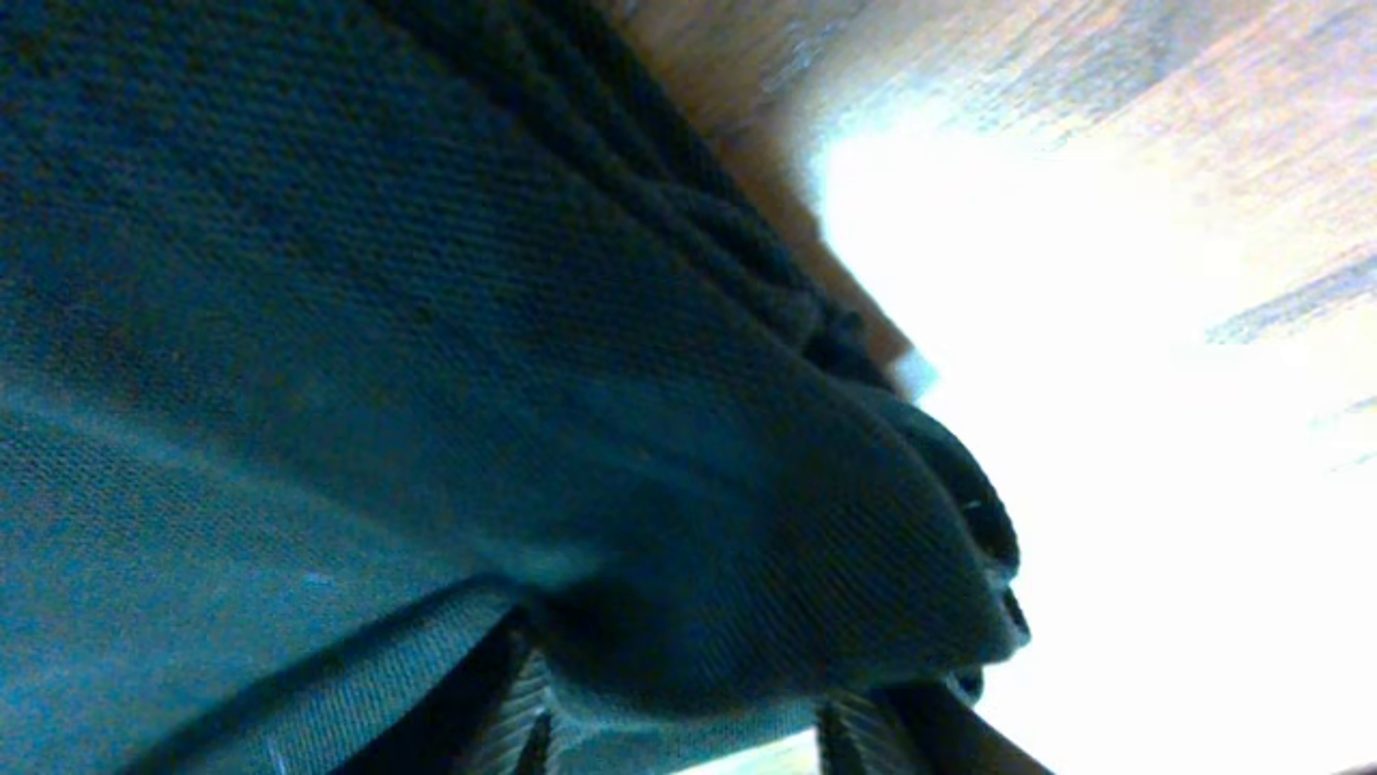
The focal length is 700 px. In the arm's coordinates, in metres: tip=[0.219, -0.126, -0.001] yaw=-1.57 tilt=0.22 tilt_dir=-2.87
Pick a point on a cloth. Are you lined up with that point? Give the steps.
Cloth: pixel (437, 375)
Where the gripper would land: (680, 641)
Gap right in the image ≈ -0.024 m
Gap up in the image ≈ 0.043 m
Image right, in the arm's axes = (cos(yaw), sin(yaw)) = (cos(-1.57), sin(-1.57)) = (0.001, -1.000)
Image up, in the arm's axes = (-sin(yaw), cos(yaw)) = (1.000, 0.001)
Move = gap right × image right + gap up × image up = -0.024 × (0.001, -1.000) + 0.043 × (1.000, 0.001) = (0.043, 0.024) m
Target = tip + move = (0.219, -0.126) + (0.043, 0.024) = (0.262, -0.102) m
Length of the move = √(0.043² + 0.024²) = 0.049 m
Lined up (within 0.02 m)? 0.049 ≥ 0.02, so no
